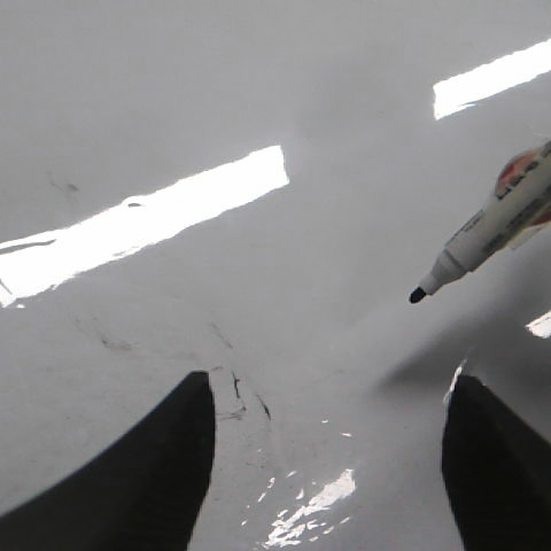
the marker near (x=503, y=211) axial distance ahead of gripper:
0.100 m
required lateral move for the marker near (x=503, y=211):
Right
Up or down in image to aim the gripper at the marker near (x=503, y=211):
Up
